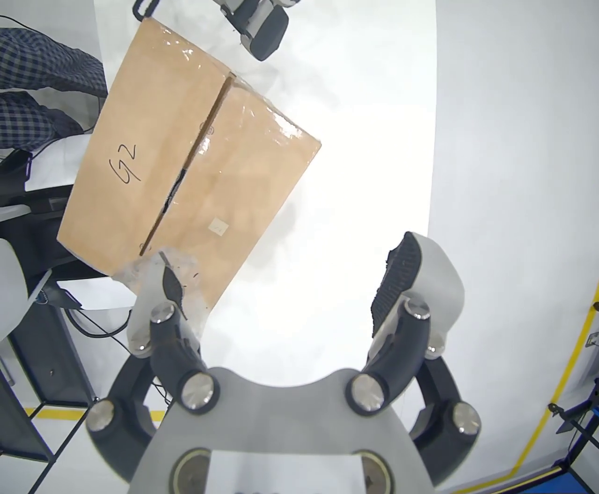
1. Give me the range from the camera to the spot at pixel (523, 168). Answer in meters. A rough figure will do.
1.07 m.
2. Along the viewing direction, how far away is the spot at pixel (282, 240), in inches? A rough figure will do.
18 in.
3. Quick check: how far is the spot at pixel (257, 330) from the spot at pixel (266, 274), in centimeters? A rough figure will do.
15 cm.
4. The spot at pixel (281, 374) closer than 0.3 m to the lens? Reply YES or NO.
NO.
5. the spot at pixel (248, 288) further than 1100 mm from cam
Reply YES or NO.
NO.
